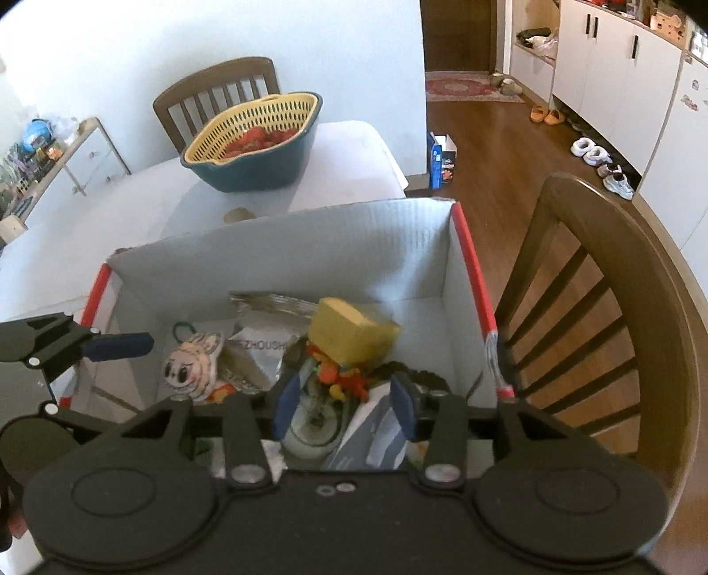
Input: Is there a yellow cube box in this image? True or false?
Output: true
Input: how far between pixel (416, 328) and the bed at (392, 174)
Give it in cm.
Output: no bed visible
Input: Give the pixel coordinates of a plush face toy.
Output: (193, 367)
